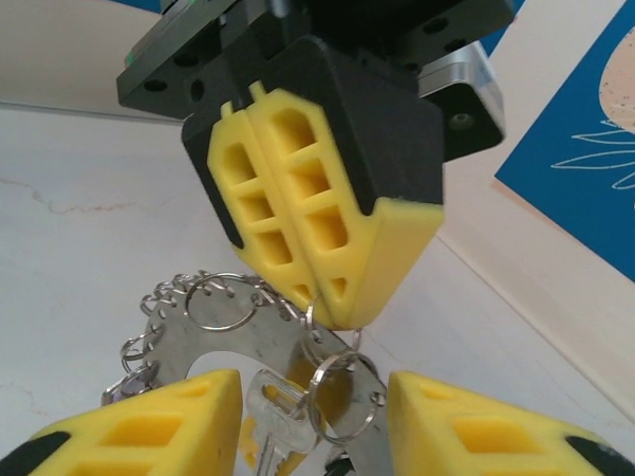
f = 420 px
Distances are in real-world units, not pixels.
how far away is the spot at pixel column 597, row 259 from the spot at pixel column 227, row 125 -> 62.6 cm
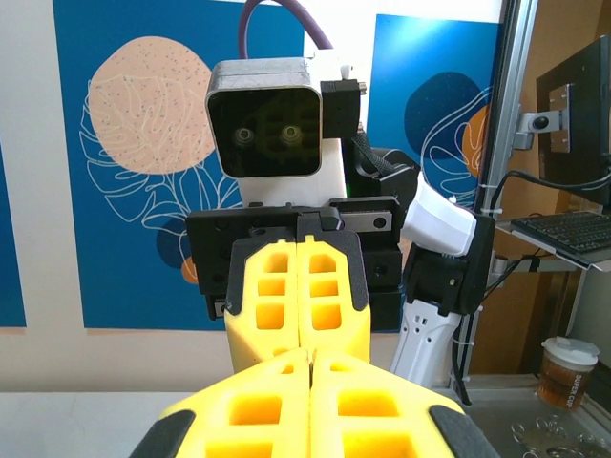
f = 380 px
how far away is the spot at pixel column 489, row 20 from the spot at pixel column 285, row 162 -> 69.3 cm
